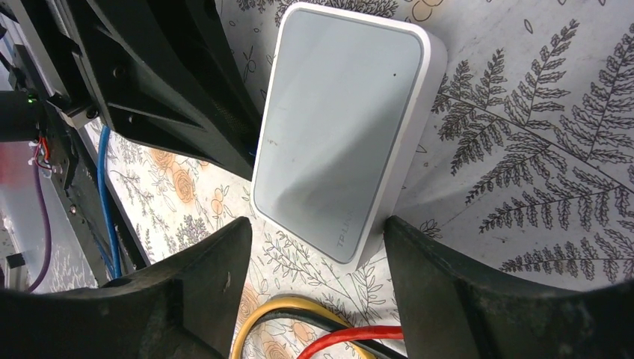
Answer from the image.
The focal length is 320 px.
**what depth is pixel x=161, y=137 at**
Pixel x=161, y=137 has a depth from the camera of 0.174 metres.

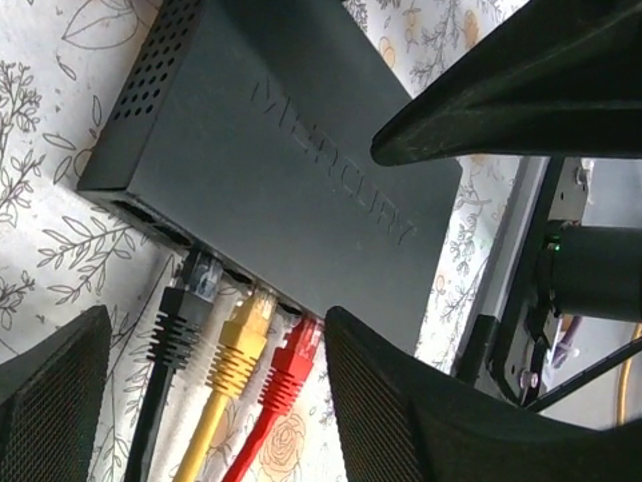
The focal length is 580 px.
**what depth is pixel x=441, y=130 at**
Pixel x=441, y=130 has a depth from the camera of 0.172 metres.

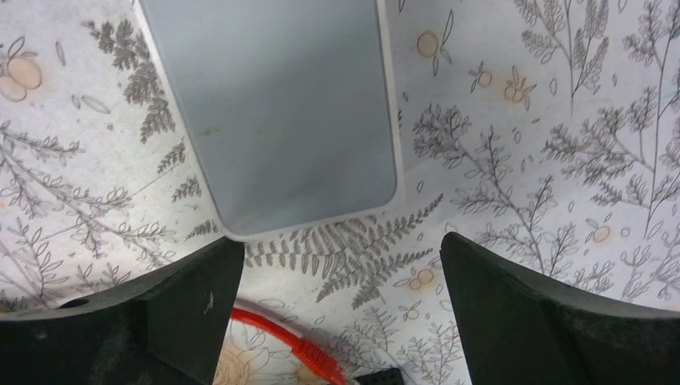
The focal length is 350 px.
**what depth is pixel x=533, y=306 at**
Pixel x=533, y=306 has a depth from the camera of 0.076 metres.

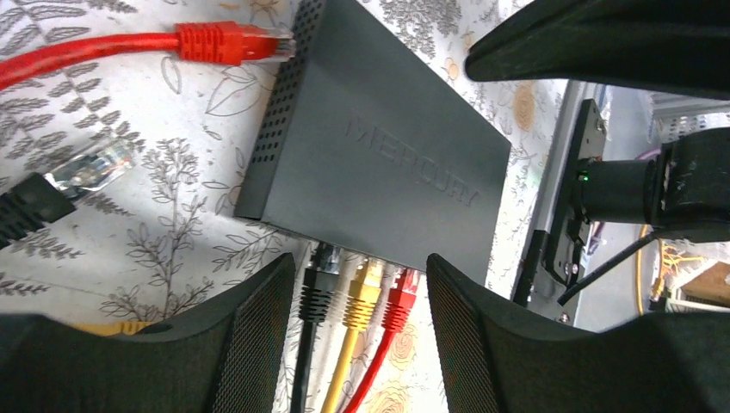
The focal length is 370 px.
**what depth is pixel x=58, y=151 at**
Pixel x=58, y=151 has a depth from the camera of 0.109 metres.

